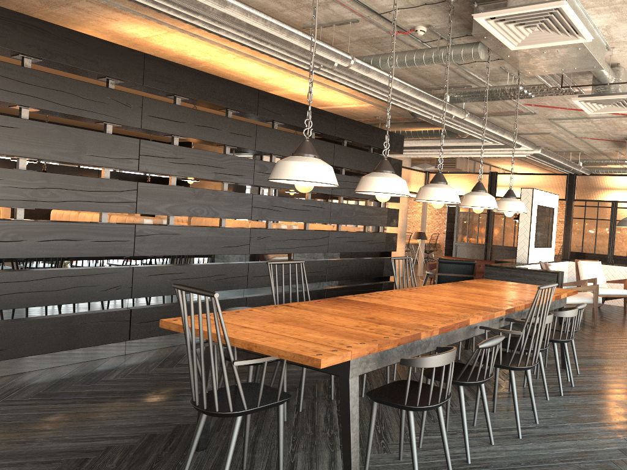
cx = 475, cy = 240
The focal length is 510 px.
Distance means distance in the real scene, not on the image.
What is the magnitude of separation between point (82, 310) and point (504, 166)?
10.8 m

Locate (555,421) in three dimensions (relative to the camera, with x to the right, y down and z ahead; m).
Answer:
(0.60, 1.33, 3.75)

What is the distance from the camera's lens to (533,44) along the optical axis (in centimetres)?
366

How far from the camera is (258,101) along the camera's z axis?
5.64 m

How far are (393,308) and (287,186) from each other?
329cm

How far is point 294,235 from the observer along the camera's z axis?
624 centimetres

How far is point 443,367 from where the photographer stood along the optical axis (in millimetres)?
2618

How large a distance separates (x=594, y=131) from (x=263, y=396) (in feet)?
23.4

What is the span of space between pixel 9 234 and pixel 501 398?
3.96 metres

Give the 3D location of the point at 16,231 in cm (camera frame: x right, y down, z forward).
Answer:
(-347, -7, 386)

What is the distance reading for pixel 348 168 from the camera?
7.01 m

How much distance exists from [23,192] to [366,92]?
2977 millimetres

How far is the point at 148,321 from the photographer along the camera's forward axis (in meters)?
4.78

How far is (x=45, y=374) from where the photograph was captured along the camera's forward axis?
4008mm

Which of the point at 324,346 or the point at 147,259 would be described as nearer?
the point at 324,346

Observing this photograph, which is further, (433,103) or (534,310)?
(433,103)

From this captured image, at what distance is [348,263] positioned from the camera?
281 inches

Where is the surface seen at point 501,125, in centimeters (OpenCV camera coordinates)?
(43, -191, 850)

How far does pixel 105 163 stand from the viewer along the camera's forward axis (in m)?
4.35

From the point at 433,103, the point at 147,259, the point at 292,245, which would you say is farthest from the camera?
the point at 292,245

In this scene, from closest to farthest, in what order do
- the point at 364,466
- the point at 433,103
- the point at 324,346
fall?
1. the point at 324,346
2. the point at 364,466
3. the point at 433,103

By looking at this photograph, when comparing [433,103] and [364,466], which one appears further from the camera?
[433,103]

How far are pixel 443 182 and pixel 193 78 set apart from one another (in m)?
3.00
